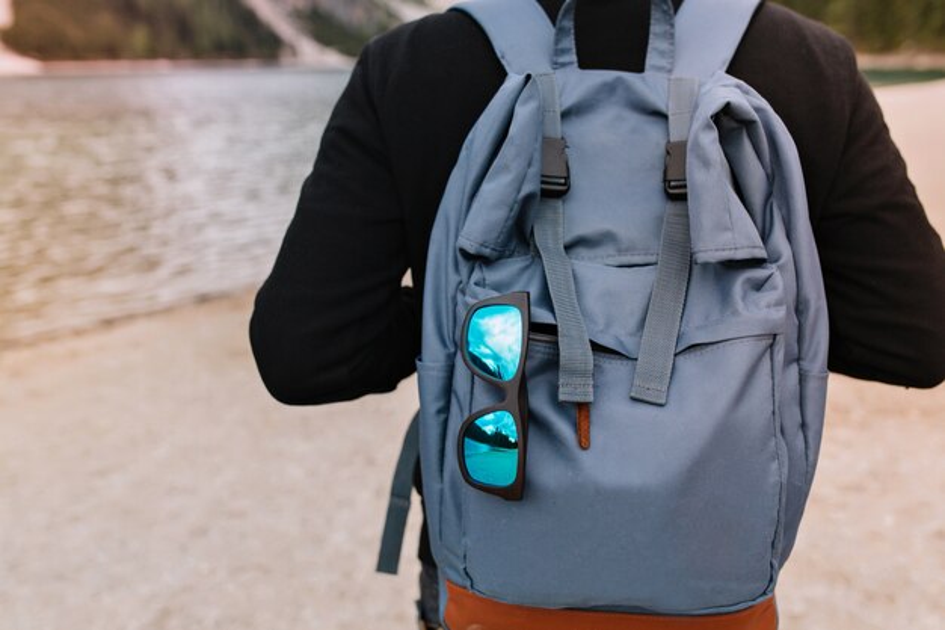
* **the black plastic buckle near (554,168) width across:** 0.020 m
* **the blue mirrored lens near (492,449) width across:** 0.052 m
* **the backpack webbing strap near (669,259) width across:** 0.022 m
* **the backpack front pocket near (640,490) width across:** 0.217 m
* **the blue mirrored lens near (492,449) ↔ the backpack front pocket near (640,490) distance:** 0.108 m
* **distance the backpack webbing strap near (669,259) to the black plastic buckle near (554,168):** 0.109 m
* **the blue mirrored lens near (492,449) depth from viewpoint:** 0.949 m
